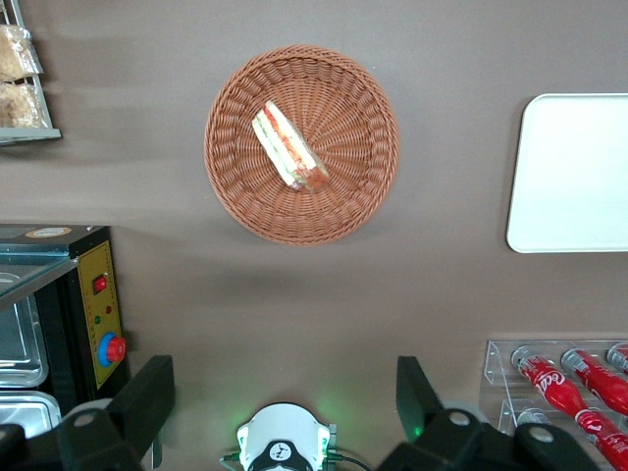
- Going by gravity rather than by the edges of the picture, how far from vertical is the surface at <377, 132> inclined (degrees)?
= 42
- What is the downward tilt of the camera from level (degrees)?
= 74
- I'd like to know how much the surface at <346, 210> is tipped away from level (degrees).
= 39
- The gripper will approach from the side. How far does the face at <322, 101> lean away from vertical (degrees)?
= 88
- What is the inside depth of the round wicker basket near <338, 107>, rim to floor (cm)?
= 4
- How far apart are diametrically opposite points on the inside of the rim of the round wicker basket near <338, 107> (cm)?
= 26
